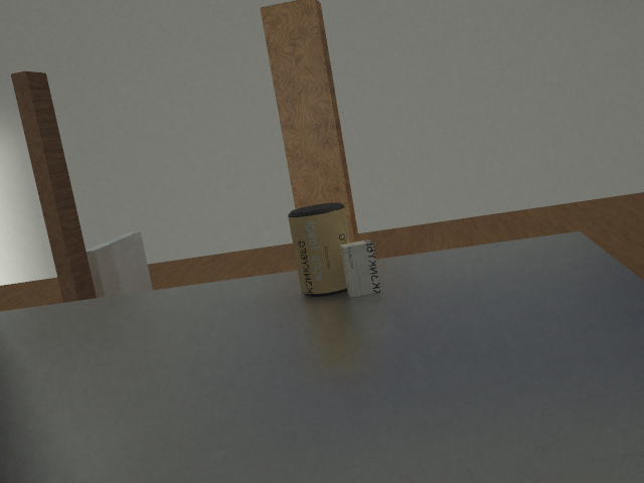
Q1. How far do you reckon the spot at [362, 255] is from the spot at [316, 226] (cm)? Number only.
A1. 6.9

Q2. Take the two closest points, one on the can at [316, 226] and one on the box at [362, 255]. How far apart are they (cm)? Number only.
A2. 1.0

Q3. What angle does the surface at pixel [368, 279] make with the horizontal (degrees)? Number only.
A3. 90

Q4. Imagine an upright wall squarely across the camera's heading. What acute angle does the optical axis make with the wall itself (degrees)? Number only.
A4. 81

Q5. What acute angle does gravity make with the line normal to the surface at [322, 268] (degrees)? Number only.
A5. 90

